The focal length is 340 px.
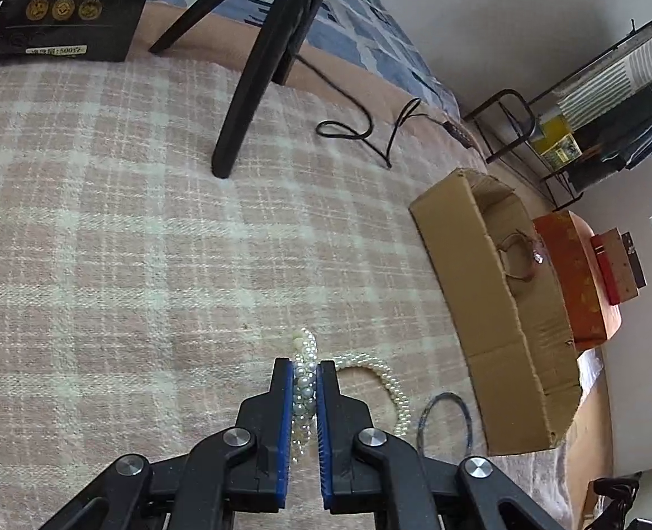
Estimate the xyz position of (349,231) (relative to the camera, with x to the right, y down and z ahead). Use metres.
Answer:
(0.017, -0.024, 0.250)

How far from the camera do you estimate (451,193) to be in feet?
0.894

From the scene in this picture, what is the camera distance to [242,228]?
0.196m

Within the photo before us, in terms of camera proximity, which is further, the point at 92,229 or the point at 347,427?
the point at 92,229

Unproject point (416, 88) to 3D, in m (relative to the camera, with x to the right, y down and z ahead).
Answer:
(0.165, -0.316, 0.544)

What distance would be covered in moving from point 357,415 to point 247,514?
0.322 ft

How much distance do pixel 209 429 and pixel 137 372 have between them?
1.68 inches

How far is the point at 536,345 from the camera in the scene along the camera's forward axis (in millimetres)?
362

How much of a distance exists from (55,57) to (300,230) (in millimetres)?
222

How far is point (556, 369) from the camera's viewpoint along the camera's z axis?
0.339m

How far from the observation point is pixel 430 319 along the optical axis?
26.8 centimetres

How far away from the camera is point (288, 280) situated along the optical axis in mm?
201

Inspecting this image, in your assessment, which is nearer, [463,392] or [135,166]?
[135,166]

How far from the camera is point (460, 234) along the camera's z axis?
0.270m

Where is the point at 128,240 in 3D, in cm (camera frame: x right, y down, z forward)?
(-9.8, -1.4, 15.2)

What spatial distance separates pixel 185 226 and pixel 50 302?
0.272ft

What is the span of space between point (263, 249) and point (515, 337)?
19.7 cm

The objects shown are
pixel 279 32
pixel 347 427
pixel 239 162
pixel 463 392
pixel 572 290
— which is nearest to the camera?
pixel 347 427

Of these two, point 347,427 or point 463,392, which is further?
point 463,392

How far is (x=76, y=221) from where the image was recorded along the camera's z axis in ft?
0.450

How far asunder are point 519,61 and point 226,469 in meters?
2.351

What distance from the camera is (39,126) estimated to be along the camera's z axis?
0.137 metres

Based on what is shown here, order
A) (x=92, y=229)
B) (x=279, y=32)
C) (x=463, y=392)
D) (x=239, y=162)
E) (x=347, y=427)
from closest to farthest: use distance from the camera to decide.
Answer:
(x=347, y=427) < (x=92, y=229) < (x=279, y=32) < (x=239, y=162) < (x=463, y=392)
